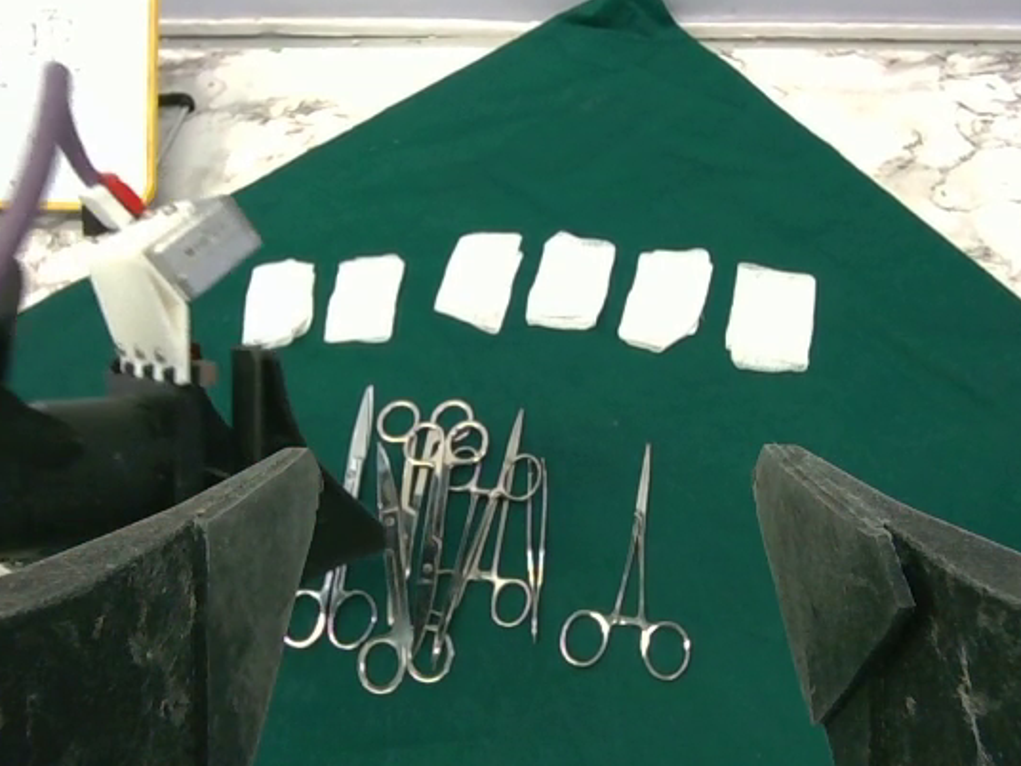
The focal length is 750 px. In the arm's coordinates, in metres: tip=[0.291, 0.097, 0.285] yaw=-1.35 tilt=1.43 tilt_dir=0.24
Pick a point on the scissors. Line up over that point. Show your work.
Scissors: pixel (614, 618)
Spot straight below the gripper: (637, 679)
Error right in the picture ≈ -0.010 m
Error up in the picture ≈ 0.030 m
Picture right, in the arm's axes = (cos(yaw), sin(yaw)) = (cos(-1.35), sin(-1.35)) = (0.219, -0.976)
Picture up, in the arm's axes = (-sin(yaw), cos(yaw)) = (0.976, 0.219)
Move = error right * picture right + error up * picture up = -0.010 * (0.219, -0.976) + 0.030 * (0.976, 0.219) = (0.027, 0.016) m
New position = tip + move = (0.291, 0.097) + (0.027, 0.016) = (0.318, 0.113) m
Length of the move = sqrt(0.027^2 + 0.016^2) = 0.031 m
Already lined up (within 0.02 m)? 0.031 >= 0.02, so no
